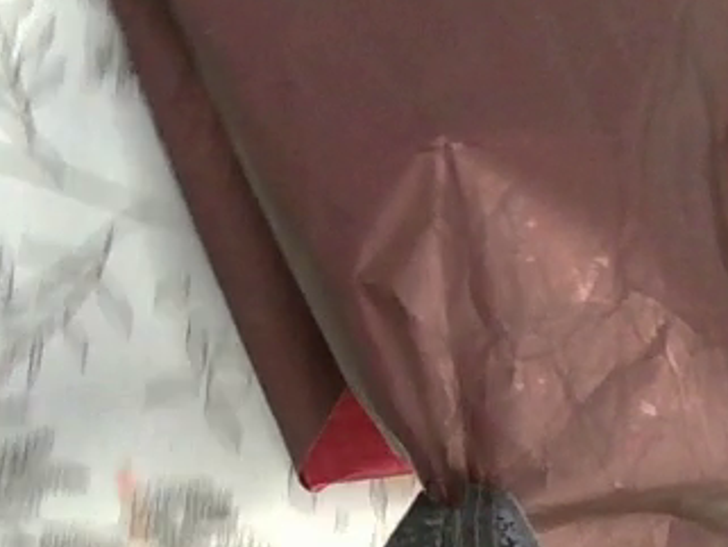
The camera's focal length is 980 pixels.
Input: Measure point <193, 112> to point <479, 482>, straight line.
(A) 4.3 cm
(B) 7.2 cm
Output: B
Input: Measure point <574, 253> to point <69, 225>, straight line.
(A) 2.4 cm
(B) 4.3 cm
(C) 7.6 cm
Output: C
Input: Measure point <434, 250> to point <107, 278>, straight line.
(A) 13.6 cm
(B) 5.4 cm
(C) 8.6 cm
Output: B
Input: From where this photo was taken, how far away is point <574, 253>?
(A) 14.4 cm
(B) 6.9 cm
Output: A
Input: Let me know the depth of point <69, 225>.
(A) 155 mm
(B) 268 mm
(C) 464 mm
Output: A
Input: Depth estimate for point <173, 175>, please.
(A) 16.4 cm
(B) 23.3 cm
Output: A
